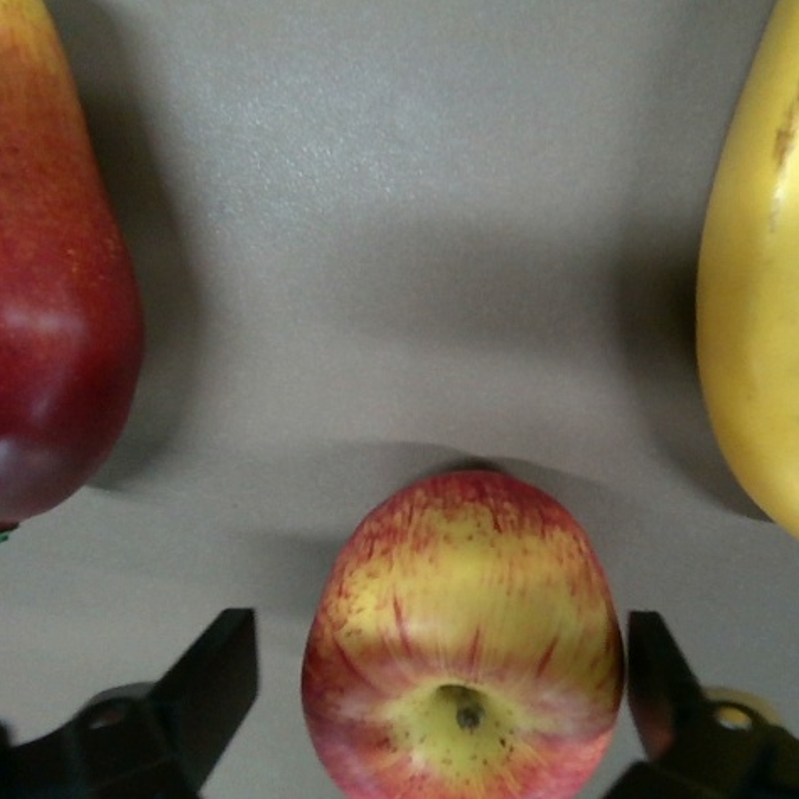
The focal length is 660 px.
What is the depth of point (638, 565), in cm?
18.9
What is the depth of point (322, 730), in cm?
13.2
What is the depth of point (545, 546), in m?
0.136
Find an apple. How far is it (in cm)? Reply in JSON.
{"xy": [464, 668], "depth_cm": 12.3}
